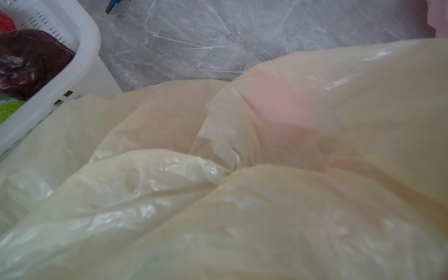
Query: what in-plane offset gets the end effector aligned with the white perforated basket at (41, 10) in the wrist cam view
(Unit: centimeters)
Result: 31.3 centimetres to the left; 15.3 centimetres up
Query: How far should the end effector advance along its axis to be level with the white perforated basket (centimeters)?
Result: Around 26.7 centimetres
